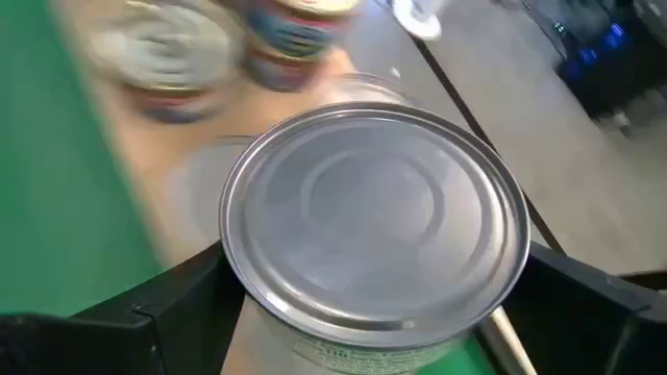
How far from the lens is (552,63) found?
2.288 meters

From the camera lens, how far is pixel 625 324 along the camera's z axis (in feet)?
0.194

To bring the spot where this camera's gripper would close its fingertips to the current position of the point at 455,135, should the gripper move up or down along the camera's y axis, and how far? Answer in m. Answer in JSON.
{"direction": "up", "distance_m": 0.034}

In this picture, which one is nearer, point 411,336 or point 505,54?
point 411,336

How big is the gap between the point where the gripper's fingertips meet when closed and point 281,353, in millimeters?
131

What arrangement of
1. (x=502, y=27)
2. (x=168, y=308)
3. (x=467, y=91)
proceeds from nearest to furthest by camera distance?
(x=168, y=308), (x=467, y=91), (x=502, y=27)

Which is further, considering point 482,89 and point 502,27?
point 502,27

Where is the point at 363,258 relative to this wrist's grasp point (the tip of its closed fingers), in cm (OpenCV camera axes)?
(-0.4, -0.2, -2.9)

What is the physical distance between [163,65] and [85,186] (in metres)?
0.109

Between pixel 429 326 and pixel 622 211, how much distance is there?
2.452 metres

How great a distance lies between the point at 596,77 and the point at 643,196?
0.784 m

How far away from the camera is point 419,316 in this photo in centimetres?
7.3

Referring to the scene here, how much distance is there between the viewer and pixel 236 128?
25.3cm

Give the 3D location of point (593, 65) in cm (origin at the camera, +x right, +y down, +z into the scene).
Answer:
(157.1, -75.6, 204.7)

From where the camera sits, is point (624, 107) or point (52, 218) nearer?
point (52, 218)

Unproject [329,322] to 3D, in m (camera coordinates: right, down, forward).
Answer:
(-0.002, 0.029, 0.073)

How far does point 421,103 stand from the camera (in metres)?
1.641

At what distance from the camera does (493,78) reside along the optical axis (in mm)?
1954

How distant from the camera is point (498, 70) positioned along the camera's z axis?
2.010 m

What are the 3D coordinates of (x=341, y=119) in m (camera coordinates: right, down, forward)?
(0.001, -0.021, 0.103)

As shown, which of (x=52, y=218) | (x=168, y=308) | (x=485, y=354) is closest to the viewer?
(x=168, y=308)

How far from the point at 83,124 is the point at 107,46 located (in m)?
0.082

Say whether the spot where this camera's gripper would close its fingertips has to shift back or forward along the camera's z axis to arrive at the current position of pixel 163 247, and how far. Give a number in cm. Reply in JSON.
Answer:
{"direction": "forward", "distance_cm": 9.5}

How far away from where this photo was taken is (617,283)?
0.227 ft

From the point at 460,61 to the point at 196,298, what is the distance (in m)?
2.101

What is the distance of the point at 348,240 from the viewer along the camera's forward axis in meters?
0.082

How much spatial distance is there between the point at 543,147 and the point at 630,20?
844mm
